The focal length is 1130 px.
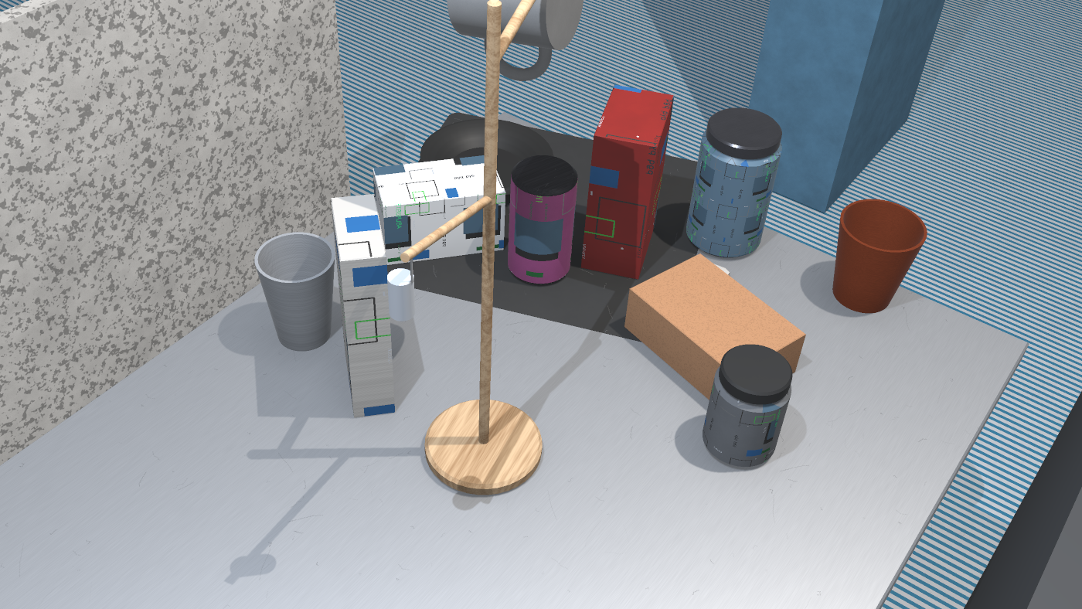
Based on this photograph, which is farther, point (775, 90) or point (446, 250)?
point (775, 90)

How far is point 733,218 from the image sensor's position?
1.18 meters

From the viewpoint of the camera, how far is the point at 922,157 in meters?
2.63

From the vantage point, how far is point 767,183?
45.56 inches

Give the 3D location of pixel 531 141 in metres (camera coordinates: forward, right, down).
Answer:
(1.336, -0.011, -0.193)

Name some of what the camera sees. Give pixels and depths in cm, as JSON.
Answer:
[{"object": "jar", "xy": [747, 405], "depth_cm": 95.0}, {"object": "box", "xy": [432, 204], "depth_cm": 114.4}]

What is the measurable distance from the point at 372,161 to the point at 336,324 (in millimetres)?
1449

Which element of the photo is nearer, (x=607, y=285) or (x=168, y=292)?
(x=607, y=285)

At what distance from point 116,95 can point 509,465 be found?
0.66 meters

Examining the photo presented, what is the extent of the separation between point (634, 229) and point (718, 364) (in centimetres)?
18.6

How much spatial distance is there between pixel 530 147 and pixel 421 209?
234 mm

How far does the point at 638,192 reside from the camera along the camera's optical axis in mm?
1112

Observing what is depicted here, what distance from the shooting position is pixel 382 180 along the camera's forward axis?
116.1cm

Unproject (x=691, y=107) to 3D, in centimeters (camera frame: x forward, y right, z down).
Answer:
(274.0, 36.5, -47.7)

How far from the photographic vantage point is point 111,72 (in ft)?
4.10

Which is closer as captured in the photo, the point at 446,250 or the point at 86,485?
the point at 86,485

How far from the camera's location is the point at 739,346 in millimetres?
978

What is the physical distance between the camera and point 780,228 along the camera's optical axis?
240.5cm
